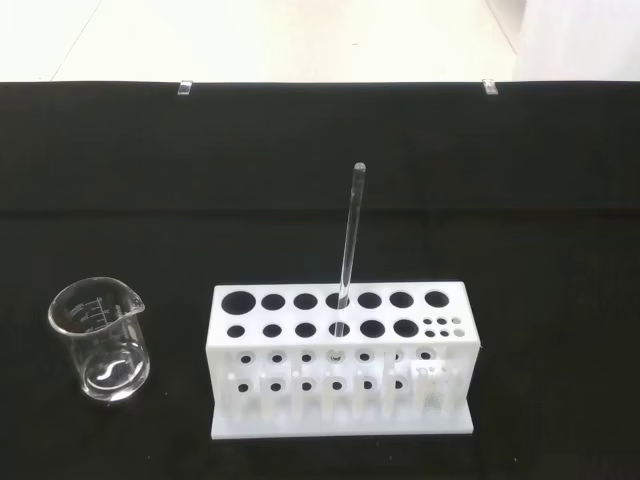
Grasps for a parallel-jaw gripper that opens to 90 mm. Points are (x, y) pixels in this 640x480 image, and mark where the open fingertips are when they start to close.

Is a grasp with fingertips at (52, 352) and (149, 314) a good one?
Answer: Yes

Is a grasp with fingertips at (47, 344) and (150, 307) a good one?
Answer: Yes

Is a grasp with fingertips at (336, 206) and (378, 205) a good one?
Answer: Yes

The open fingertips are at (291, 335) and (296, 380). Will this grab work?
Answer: No

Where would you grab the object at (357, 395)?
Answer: [[346, 222], [348, 179]]

